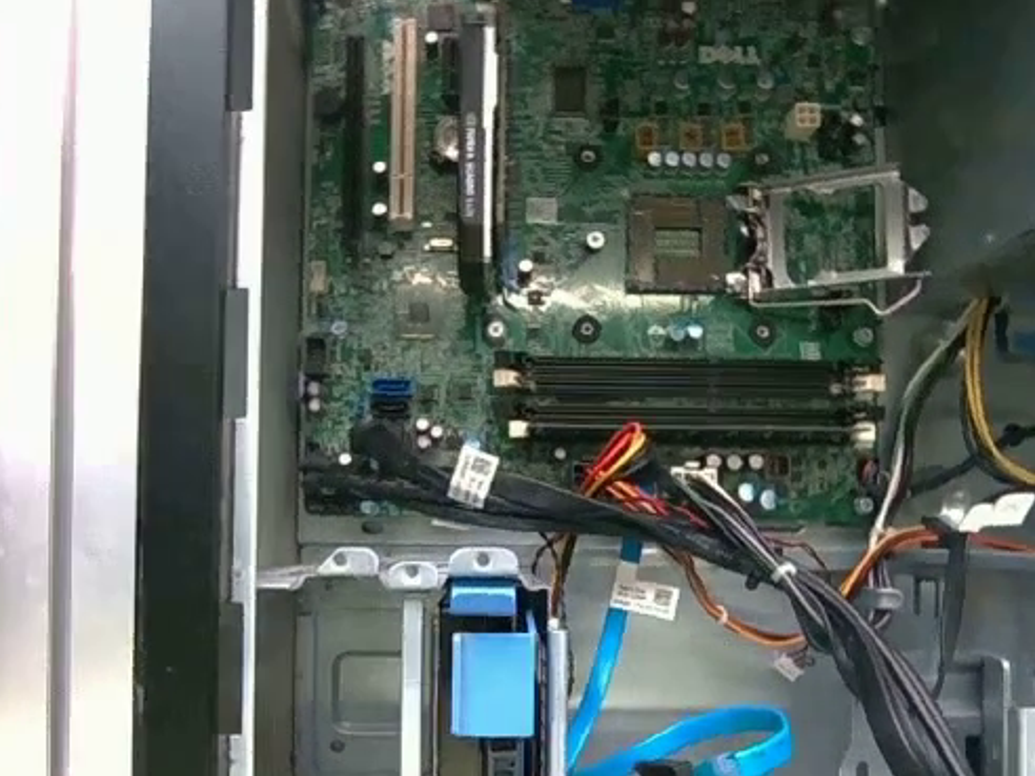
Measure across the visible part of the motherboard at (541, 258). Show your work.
True size ≈ 24.6 cm
Edges: (308, 258), (905, 258)
Size in the image = 905 - 308 = 597 px
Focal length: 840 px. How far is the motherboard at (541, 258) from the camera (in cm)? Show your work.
Distance = focal length × true size / size in the image = 840 × 24.6 / 597 = 34.6 cm
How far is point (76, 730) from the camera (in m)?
0.37
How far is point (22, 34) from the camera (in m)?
0.38
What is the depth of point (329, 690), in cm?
36.6
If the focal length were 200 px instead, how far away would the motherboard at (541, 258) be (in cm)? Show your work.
Distance = focal length × true size / size in the image = 200 × 24.6 / 597 = 8.2 cm
